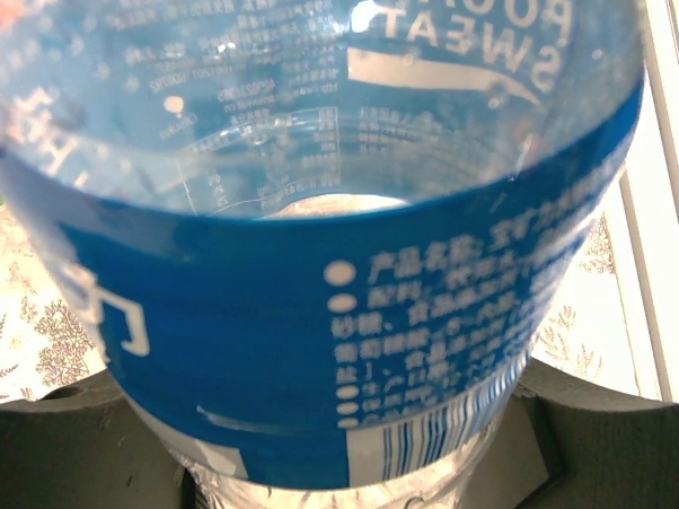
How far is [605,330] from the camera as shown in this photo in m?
0.286

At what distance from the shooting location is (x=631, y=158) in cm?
28.3

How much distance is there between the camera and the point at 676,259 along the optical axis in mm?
280

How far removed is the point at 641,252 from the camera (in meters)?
0.283

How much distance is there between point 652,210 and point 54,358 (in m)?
0.446

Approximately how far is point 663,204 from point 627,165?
0.033m

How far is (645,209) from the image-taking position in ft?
0.925

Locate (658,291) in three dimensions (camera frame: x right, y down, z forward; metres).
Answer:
(0.203, 0.024, 0.282)

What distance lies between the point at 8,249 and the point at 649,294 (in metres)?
0.472

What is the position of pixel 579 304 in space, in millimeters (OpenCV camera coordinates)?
(156, 32, 288)

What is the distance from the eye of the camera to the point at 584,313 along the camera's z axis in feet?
0.944

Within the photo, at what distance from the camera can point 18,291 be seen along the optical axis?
0.350 meters

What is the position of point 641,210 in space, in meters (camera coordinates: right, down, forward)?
(0.193, -0.028, 0.282)

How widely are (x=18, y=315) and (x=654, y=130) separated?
1.582ft

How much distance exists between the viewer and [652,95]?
11.03 inches

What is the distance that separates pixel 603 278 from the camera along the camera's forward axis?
0.938 ft
